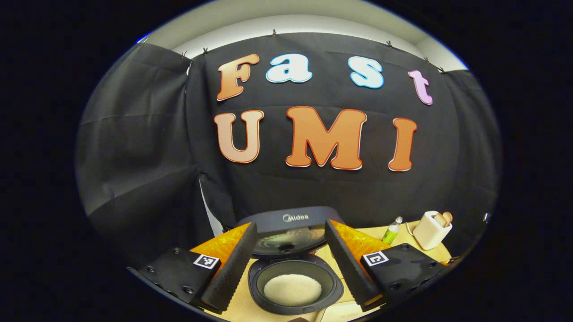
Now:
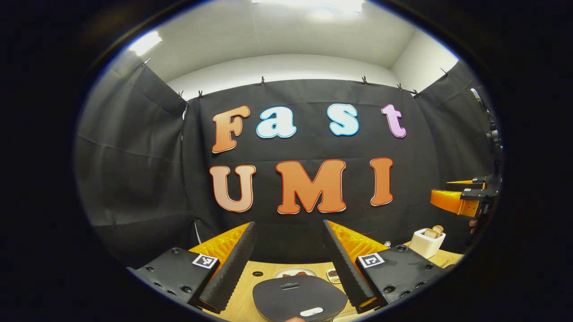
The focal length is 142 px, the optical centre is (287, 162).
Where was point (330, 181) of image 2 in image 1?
[347, 133]
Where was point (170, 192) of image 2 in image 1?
[172, 147]
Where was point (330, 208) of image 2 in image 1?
[344, 164]
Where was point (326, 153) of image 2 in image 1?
[345, 102]
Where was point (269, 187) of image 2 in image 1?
[278, 134]
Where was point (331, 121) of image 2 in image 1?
[352, 71]
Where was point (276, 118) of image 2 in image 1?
[289, 63]
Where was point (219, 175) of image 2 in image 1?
[224, 123]
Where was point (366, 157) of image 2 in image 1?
[390, 114]
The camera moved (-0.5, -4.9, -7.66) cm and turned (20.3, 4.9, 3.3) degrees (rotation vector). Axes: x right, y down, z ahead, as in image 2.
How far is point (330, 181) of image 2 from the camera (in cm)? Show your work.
Same point in image 1: (347, 133)
Lens distortion: too large to triangulate
Estimated depth: about 68.0 cm
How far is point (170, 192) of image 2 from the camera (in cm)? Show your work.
Same point in image 1: (172, 147)
Lens distortion: too large to triangulate
Estimated depth: about 63.6 cm
